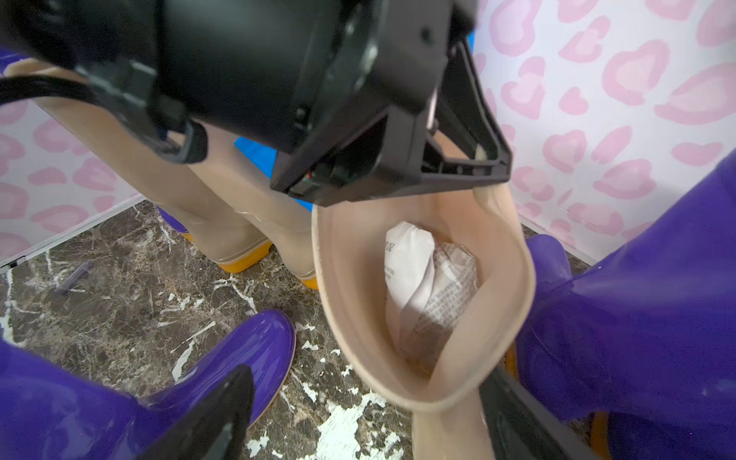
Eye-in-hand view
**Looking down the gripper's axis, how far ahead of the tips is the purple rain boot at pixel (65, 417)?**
7 mm

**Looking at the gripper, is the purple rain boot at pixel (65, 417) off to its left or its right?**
left

